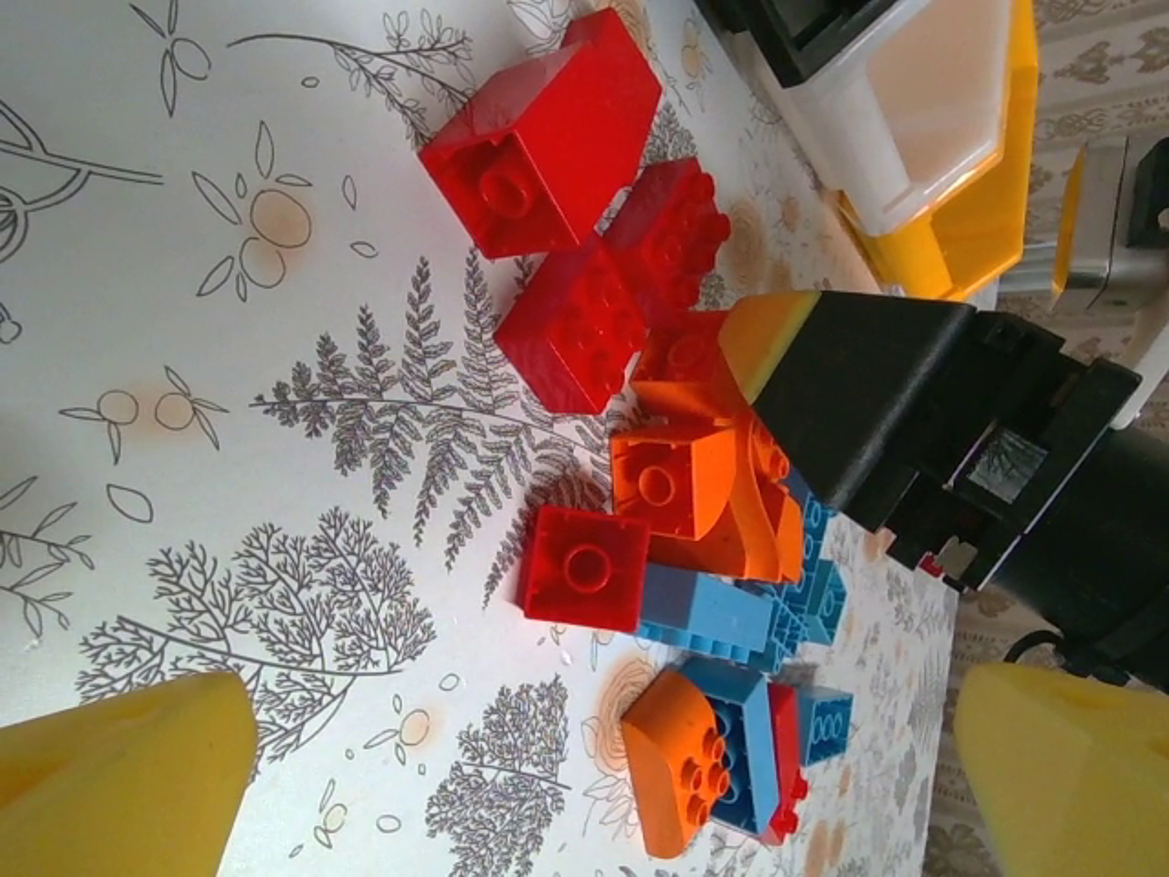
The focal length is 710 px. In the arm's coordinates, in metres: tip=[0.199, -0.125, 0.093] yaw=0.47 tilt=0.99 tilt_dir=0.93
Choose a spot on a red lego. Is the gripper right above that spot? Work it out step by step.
Red lego: pixel (530, 163)
Going straight down, the gripper lands at: (268, 596)
Gap right in the picture ≈ 0.047 m
Gap up in the picture ≈ 0.090 m
Picture right, in the arm's axes = (cos(yaw), sin(yaw)) = (cos(0.47), sin(0.47)) = (0.892, 0.453)
Picture up, in the arm's axes = (-sin(yaw), cos(yaw)) = (-0.453, 0.892)
Move = gap right * picture right + gap up * picture up = 0.047 * (0.892, 0.453) + 0.090 * (-0.453, 0.892) = (0.001, 0.102) m
New position = tip + move = (0.199, -0.125) + (0.001, 0.102) = (0.200, -0.023) m
Distance to move = sqrt(0.001^2 + 0.102^2) = 0.102 m
Lined up (within 0.02 m)? 0.102 >= 0.02, so no
